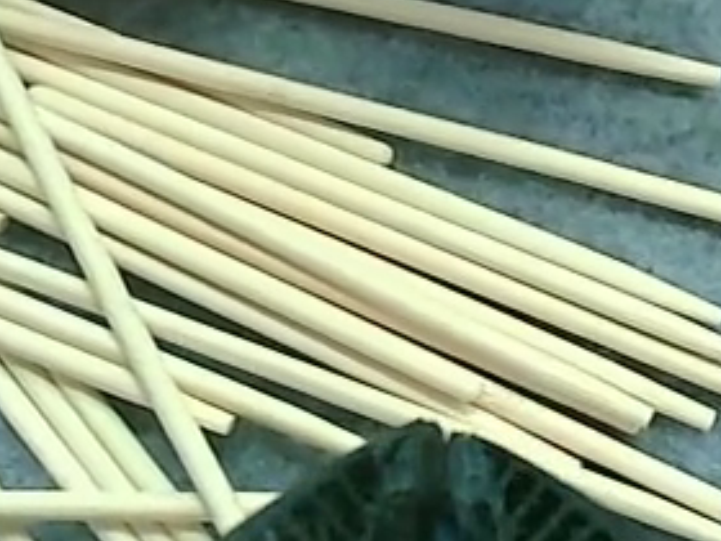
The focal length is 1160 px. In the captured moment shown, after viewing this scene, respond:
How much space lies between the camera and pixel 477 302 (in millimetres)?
231

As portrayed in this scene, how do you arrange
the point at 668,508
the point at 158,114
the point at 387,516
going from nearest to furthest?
1. the point at 387,516
2. the point at 668,508
3. the point at 158,114

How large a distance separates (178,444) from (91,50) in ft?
0.266

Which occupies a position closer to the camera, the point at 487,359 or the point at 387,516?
the point at 387,516

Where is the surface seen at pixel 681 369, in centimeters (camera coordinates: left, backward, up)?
(-6.3, -22.3, -2.0)

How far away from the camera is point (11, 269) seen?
23.7 centimetres

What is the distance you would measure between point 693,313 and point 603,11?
6.7 cm

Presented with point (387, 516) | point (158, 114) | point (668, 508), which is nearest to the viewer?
point (387, 516)

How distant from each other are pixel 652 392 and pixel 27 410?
122 mm

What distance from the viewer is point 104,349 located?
0.233m

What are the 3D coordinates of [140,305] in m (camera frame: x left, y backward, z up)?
(0.042, -0.235, -0.007)

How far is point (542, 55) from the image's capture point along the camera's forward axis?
0.239 metres

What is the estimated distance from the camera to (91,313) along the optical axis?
23.9 centimetres

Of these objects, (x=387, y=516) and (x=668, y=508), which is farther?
(x=668, y=508)

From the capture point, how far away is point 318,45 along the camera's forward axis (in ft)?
0.805

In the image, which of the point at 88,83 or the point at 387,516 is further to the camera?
the point at 88,83

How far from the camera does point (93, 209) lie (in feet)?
0.774

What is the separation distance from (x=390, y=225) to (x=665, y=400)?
0.065 m

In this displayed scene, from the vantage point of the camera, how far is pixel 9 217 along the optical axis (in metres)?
0.241

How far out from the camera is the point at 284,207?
236 mm

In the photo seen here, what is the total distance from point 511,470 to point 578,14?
5.65 inches

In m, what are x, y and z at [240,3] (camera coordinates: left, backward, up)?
(0.025, -0.248, 0.056)

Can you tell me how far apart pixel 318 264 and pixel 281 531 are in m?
0.121
